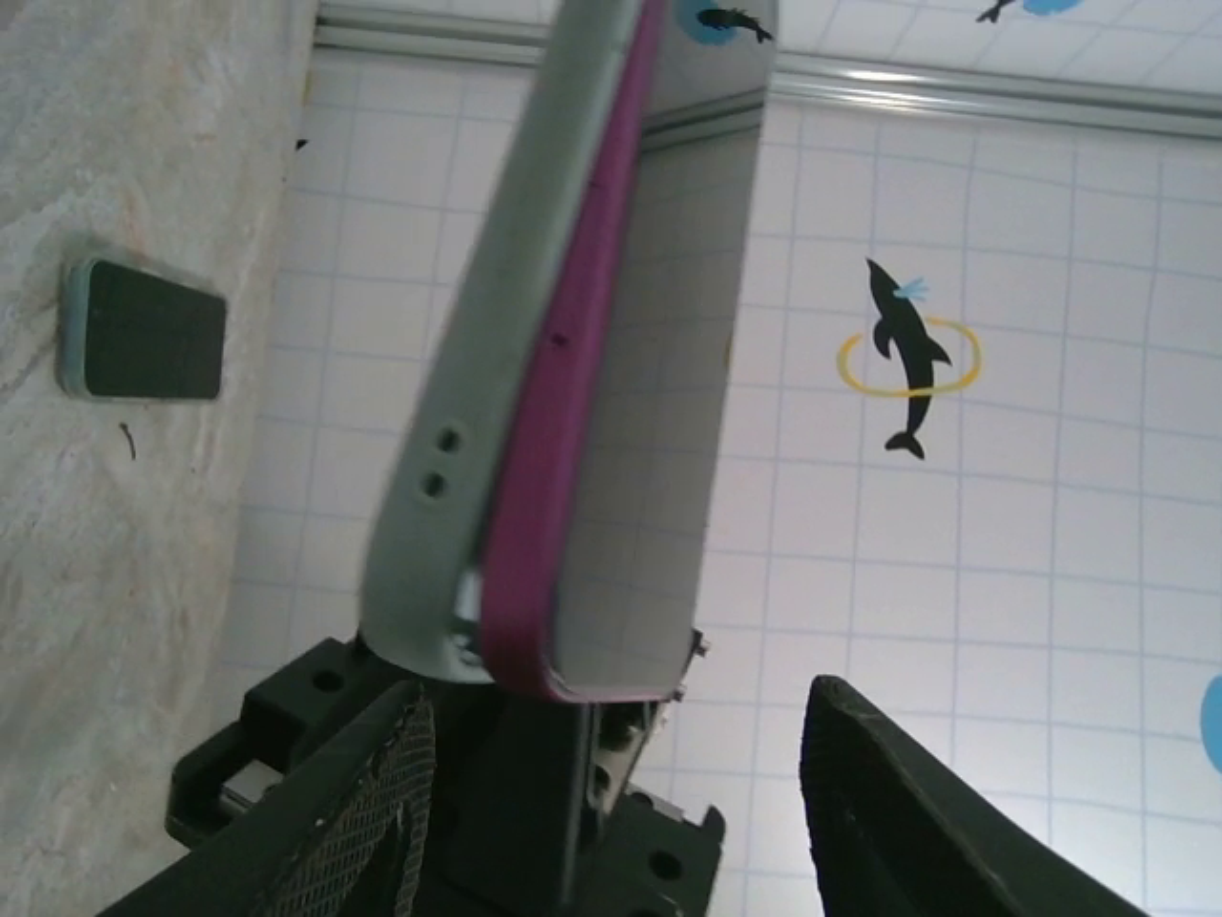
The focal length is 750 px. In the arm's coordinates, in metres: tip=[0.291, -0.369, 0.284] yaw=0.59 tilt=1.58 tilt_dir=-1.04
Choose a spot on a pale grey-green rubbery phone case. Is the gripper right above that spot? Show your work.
Pale grey-green rubbery phone case: at (443, 478)
Spot straight below the gripper: left of the picture
Gap right in the picture ≈ 0.035 m
Gap up in the picture ≈ 0.002 m
Picture right, in the arm's axes = (cos(yaw), sin(yaw)) = (cos(0.59), sin(0.59)) = (0.831, 0.556)
Picture up, in the arm's axes = (-sin(yaw), cos(yaw)) = (-0.556, 0.831)
Move = gap right × picture right + gap up × picture up = 0.035 × (0.831, 0.556) + 0.002 × (-0.556, 0.831) = (0.028, 0.021) m
Target = tip + move = (0.291, -0.369) + (0.028, 0.021) = (0.319, -0.348) m
Distance to move = √(0.028² + 0.021²) = 0.035 m
Lined up (within 0.02 m)? 0.035 ≥ 0.02, so no
